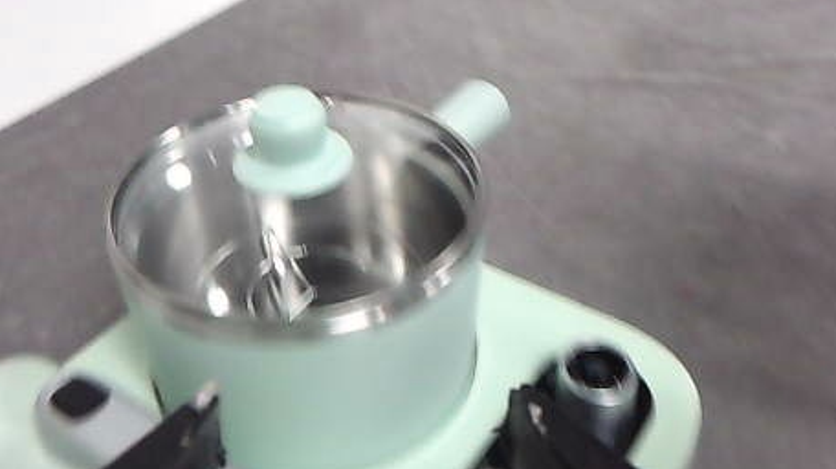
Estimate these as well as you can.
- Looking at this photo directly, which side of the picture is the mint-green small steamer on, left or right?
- Left
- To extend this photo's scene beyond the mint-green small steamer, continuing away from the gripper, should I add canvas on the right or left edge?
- Left
